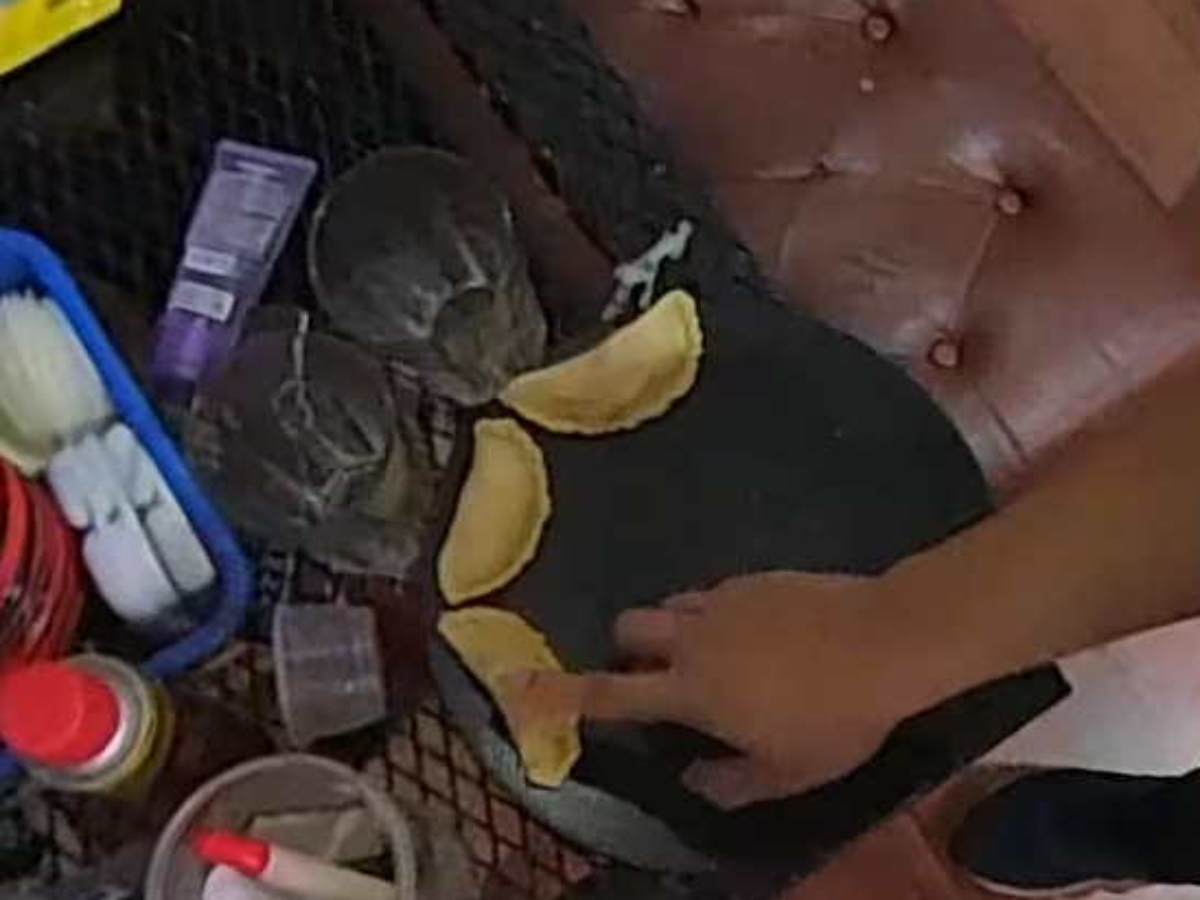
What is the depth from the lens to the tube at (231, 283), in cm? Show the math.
Opposite edges: (271, 150), (173, 397)
Physical size across the view ≈ 13.3 cm
Size in pixels = sqrt((271 - 173)^2 + (397 - 150)^2) = 266 px
Focal length ≈ 1410 px
Depth = focal length * physical size / size in pixels = 1410 * 13.3 / 266 = 70.5 cm
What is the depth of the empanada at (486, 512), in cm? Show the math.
Opposite edges: (515, 419), (463, 606)
Physical size across the view ≈ 9.1 cm
Size in pixels = sqrt((515 - 463)^2 + (606 - 419)^2) = 194 px
Depth = focal length * physical size / size in pixels = 1410 * 9.1 / 194 = 66.1 cm
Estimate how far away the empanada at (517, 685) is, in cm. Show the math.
Opposite edges: (460, 608), (566, 780)
Physical size across the view ≈ 9.1 cm
Size in pixels = sqrt((566 - 460)^2 + (780 - 608)^2) = 202 px
Depth = focal length * physical size / size in pixels = 1410 * 9.1 / 202 = 63.5 cm
